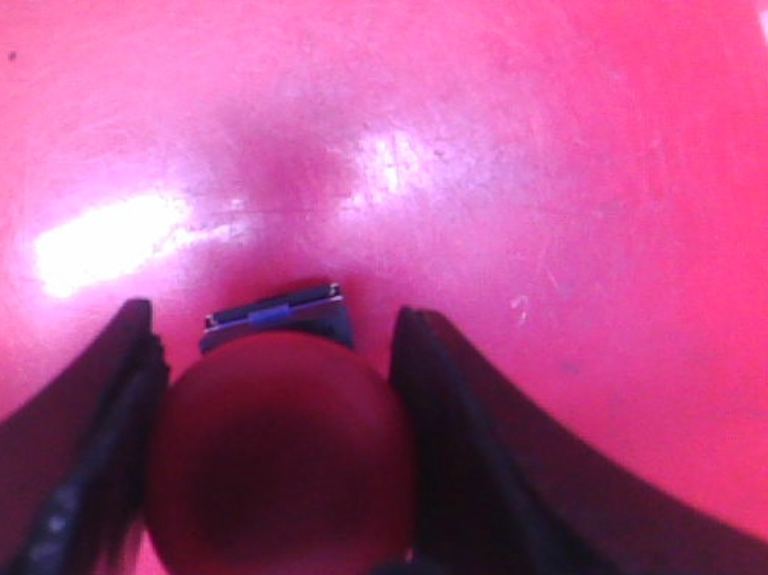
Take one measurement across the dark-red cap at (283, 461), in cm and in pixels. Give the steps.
True size ≈ 3.6 cm
Opposite edges: (150, 461), (414, 461)
Apparent size = 414 − 150 = 264 px
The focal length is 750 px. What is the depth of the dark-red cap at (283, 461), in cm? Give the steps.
Depth = focal length × true size / apparent size = 750 × 3.6 / 264 = 10.2 cm
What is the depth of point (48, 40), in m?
0.176
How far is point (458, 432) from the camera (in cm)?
9.1
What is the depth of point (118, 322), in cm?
11.2
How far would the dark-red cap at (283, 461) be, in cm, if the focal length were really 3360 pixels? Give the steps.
Depth = focal length × true size / apparent size = 3360 × 3.6 / 264 = 45.8 cm
